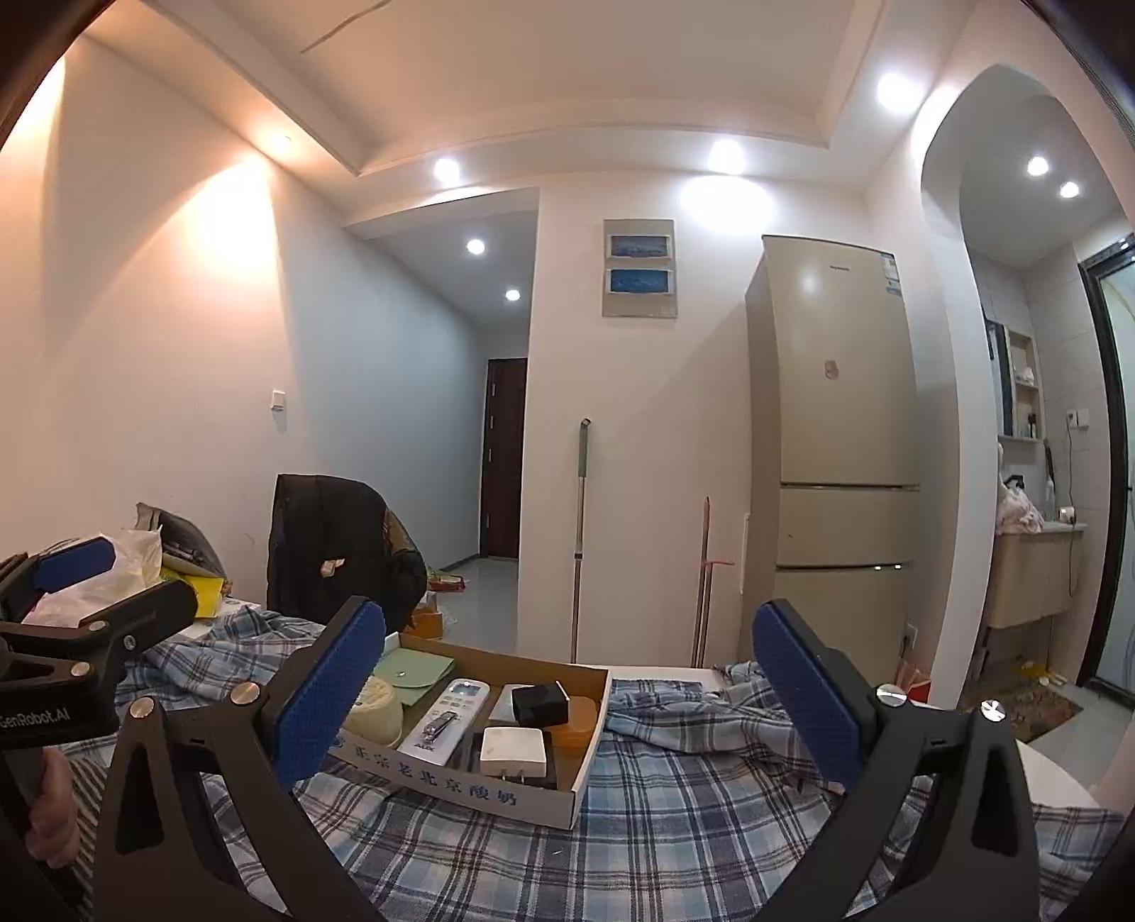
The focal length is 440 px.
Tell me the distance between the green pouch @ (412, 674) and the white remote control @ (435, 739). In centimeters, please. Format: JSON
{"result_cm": 9.9}
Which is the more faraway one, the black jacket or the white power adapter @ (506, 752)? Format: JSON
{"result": "black jacket"}
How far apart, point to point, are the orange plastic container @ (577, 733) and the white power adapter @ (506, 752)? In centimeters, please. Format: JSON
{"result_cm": 7.3}
